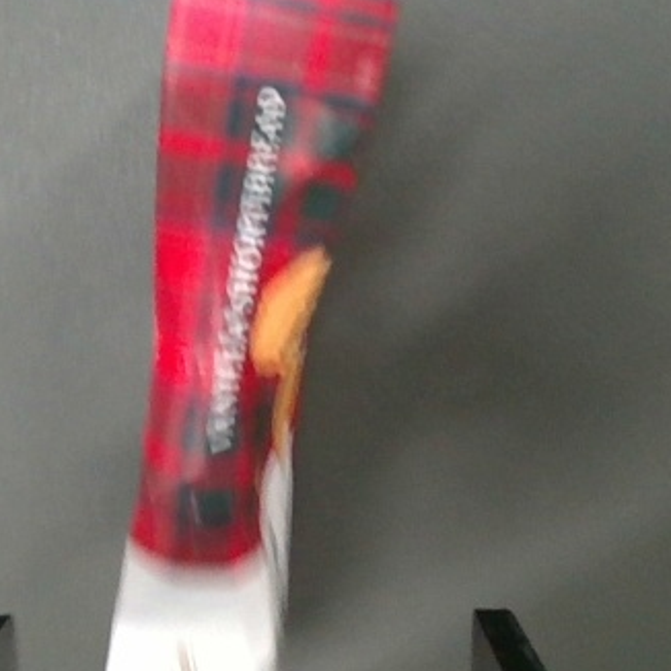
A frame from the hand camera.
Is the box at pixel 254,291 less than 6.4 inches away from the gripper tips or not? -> Yes.
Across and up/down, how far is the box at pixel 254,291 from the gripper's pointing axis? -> Right: 0.1 inches / up: 2.6 inches.
